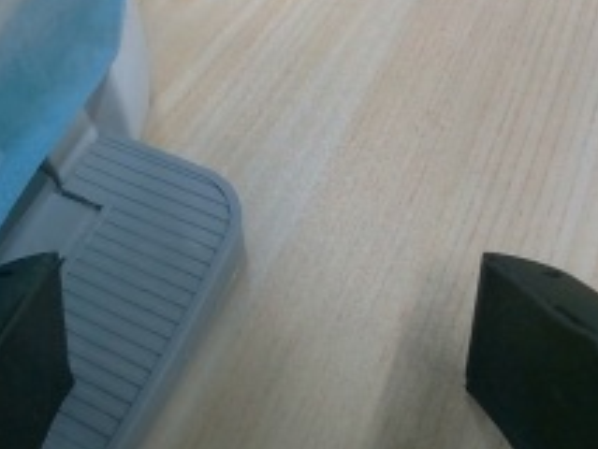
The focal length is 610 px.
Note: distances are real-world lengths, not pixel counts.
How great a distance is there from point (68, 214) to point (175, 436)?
0.048 m

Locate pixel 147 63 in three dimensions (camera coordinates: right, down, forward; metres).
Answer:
(-0.040, -0.043, 0.160)

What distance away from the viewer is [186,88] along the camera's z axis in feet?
0.530

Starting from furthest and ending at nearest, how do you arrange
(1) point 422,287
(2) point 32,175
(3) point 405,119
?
(3) point 405,119 > (1) point 422,287 > (2) point 32,175

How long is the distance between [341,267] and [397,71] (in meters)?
0.059

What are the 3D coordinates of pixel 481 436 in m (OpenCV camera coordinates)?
(0.030, 0.036, 0.106)

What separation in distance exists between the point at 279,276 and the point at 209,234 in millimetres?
18

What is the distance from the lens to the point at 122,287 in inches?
4.41

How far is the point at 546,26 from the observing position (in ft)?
0.538

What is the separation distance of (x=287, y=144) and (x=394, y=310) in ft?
0.162

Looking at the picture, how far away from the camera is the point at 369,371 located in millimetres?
114

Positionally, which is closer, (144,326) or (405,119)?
(144,326)

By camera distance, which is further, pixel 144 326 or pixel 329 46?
pixel 329 46

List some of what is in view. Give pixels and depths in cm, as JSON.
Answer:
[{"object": "ribbed grey pedal", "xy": [138, 315], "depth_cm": 11.0}]

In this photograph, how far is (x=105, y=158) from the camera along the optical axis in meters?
0.123

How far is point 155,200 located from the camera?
0.121 metres

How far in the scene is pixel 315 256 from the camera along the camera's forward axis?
0.129m

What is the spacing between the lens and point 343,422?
109mm
